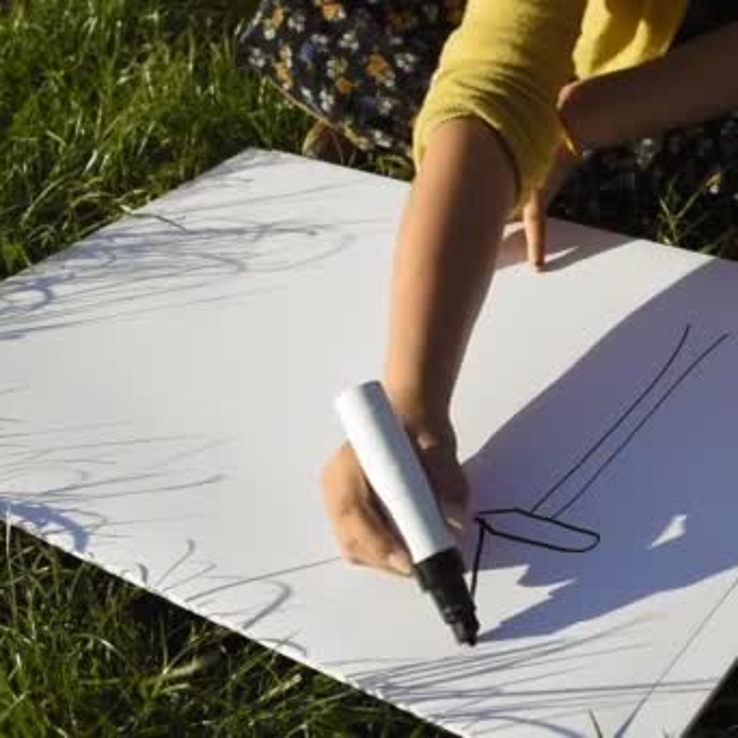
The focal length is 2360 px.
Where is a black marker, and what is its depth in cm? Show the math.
Position in the image: (408, 501)
Edge pixels: (354, 387), (473, 644)
Size in pixels = √((473 − 354)² + (644 − 387)²) = 283 px
True size ≈ 13.5 cm
Distance from the camera = focal length × true size ÷ size in pixels = 2360 × 13.5 ÷ 283 = 112.6 cm
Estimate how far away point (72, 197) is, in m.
1.52
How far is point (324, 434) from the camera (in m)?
1.24
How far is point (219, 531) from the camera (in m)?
1.19
